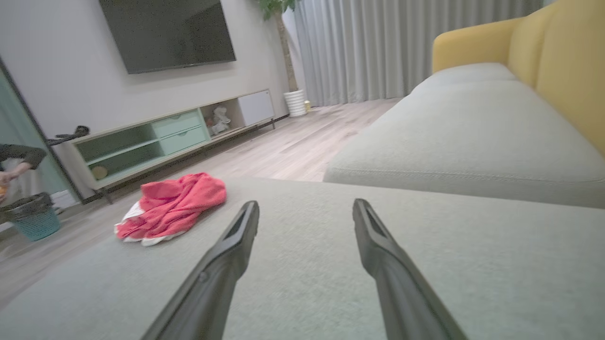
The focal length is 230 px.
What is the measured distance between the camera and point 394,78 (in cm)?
329.3

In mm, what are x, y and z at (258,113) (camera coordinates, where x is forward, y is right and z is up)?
(2754, -525, 898)

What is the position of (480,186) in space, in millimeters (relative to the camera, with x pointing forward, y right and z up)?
(414, 321, 5)

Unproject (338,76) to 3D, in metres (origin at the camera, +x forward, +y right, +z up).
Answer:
(3.718, 0.569, 1.799)

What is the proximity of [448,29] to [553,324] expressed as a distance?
12.061 ft

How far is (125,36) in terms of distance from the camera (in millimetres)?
1820

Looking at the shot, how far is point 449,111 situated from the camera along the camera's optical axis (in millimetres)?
689

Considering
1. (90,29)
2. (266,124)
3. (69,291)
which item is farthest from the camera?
(266,124)

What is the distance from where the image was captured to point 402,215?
283mm

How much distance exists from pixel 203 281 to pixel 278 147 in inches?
84.15

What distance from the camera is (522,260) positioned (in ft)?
0.62

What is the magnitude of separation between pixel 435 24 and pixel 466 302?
3.71 meters

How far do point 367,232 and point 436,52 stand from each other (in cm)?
286.9

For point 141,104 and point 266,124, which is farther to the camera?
point 266,124

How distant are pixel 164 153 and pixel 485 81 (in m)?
2.25

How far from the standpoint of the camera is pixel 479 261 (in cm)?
19.6

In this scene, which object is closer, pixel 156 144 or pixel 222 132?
pixel 156 144

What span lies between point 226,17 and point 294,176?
2.41 metres

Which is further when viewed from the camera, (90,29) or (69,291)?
(90,29)

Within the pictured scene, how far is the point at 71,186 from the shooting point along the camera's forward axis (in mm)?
1683

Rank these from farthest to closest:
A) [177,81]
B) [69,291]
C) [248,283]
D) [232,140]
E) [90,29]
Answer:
[232,140]
[177,81]
[90,29]
[69,291]
[248,283]

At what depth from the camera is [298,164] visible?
5.438 ft

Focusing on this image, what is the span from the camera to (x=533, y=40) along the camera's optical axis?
1.06 meters
